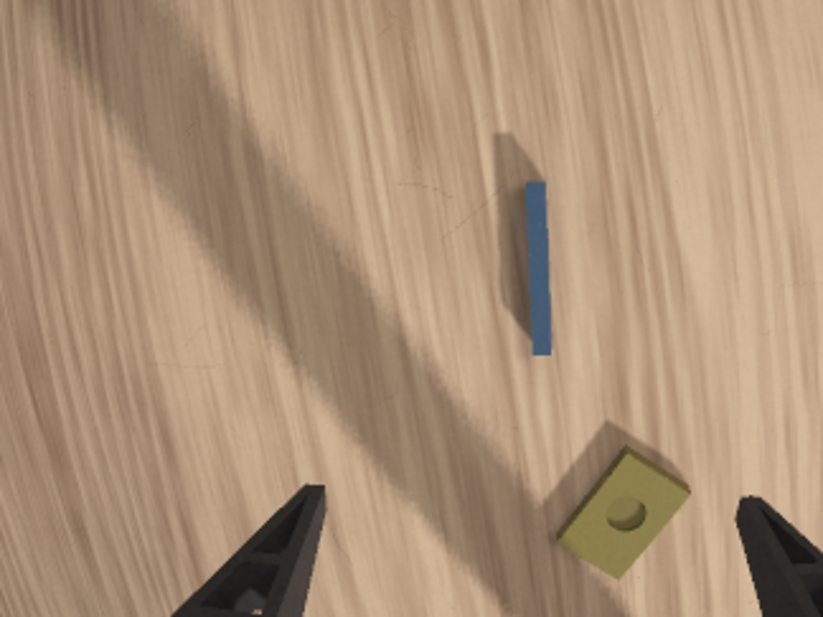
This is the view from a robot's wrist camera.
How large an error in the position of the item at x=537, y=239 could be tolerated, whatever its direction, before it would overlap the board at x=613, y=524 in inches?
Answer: 2.5 in
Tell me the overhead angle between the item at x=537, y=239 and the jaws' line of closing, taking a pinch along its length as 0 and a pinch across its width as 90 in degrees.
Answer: 85 deg
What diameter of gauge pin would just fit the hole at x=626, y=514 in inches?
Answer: 0.8 in
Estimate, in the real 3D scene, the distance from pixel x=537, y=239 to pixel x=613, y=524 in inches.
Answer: 6.0 in
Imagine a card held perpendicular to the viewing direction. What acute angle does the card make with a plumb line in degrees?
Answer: 73 deg
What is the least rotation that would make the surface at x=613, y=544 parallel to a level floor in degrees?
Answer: 1 deg
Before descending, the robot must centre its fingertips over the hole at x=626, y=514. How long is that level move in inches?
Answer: 5.2 in
